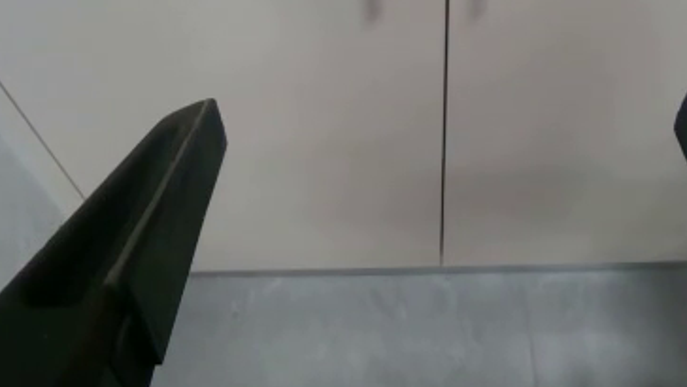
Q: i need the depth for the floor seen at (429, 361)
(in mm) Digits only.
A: 785
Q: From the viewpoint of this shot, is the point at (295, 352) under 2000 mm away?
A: yes
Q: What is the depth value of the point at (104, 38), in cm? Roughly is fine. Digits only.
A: 52
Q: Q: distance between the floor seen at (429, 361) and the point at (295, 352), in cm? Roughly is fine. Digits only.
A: 17
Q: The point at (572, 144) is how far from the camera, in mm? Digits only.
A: 556
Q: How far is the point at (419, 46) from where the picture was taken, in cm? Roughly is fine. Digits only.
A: 48
